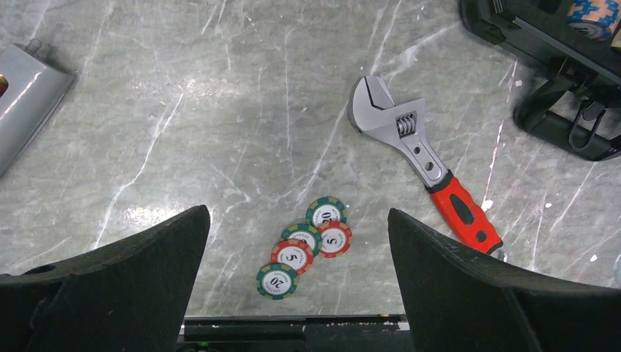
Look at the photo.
(1) distance left right from fingers to the red-handled wrench located at column 387, row 121 in inches?
Solution: right by 2.8 inches
(2) How far away along the pointing direction is the red-handled wrench located at column 387, row 121 from the gripper fingertips in inches?
Solution: roughly 5.2 inches
